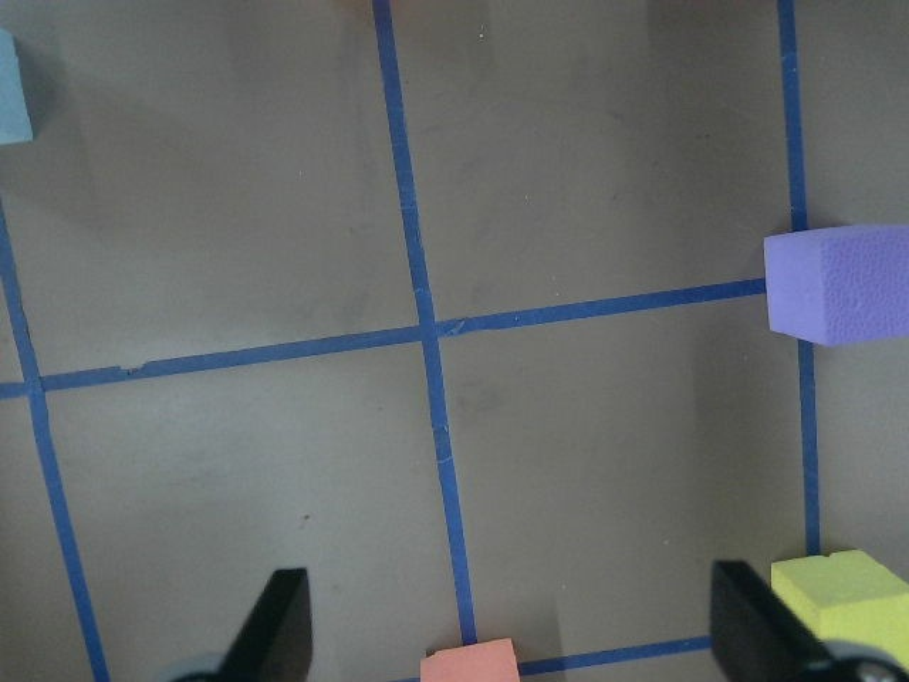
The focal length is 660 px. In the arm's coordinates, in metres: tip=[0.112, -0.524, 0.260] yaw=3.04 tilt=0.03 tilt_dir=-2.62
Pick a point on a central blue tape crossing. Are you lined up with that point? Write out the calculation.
Central blue tape crossing: pixel (408, 209)
Where the gripper would land: (466, 395)
Offset right in the image ≈ -0.033 m
Offset up in the image ≈ 0.116 m
Image right, in the arm's axes = (cos(yaw), sin(yaw)) = (cos(3.04), sin(3.04)) = (-0.995, 0.101)
Image up, in the arm's axes = (-sin(yaw), cos(yaw)) = (-0.101, -0.995)
Move = offset right × image right + offset up × image up = -0.033 × (-0.995, 0.101) + 0.116 × (-0.101, -0.995) = (0.021, -0.119) m
Target = tip + move = (0.112, -0.524) + (0.021, -0.119) = (0.133, -0.643) m
Length of the move = √(0.021² + (-0.119)²) = 0.121 m
Lined up (within 0.02 m)? 0.121 ≥ 0.02, so no
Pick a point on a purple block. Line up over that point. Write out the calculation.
Purple block: pixel (838, 280)
Where the gripper would land: (466, 395)
Offset right in the image ≈ 0.197 m
Offset up in the image ≈ 0.068 m
Image right, in the arm's axes = (cos(yaw), sin(yaw)) = (cos(3.04), sin(3.04)) = (-0.995, 0.101)
Image up, in the arm's axes = (-sin(yaw), cos(yaw)) = (-0.101, -0.995)
Move = offset right × image right + offset up × image up = 0.197 × (-0.995, 0.101) + 0.068 × (-0.101, -0.995) = (-0.203, -0.048) m
Target = tip + move = (0.112, -0.524) + (-0.203, -0.048) = (-0.091, -0.572) m
Length of the move = √((-0.203)² + (-0.048)²) = 0.209 m
Lined up before moving (within 0.02 m)? 0.209 ≥ 0.02, so no
